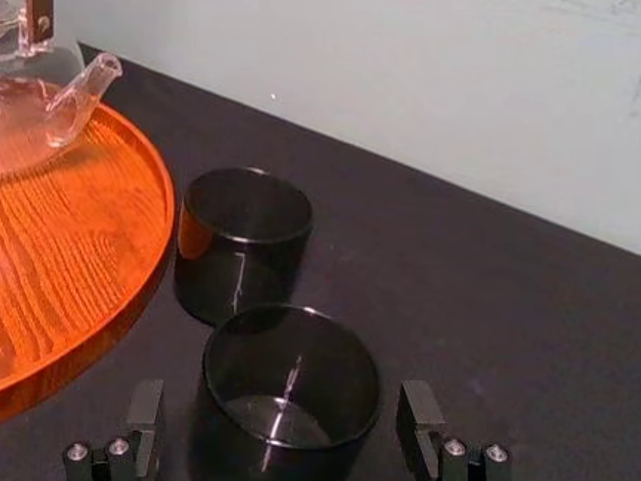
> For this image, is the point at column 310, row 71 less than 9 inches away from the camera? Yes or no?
no
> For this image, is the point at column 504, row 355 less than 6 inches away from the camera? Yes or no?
no
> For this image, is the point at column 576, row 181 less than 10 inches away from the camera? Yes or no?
no
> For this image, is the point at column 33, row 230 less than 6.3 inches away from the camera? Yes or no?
no
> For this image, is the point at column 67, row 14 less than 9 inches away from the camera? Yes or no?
no
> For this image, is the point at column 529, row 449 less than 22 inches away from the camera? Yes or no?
yes
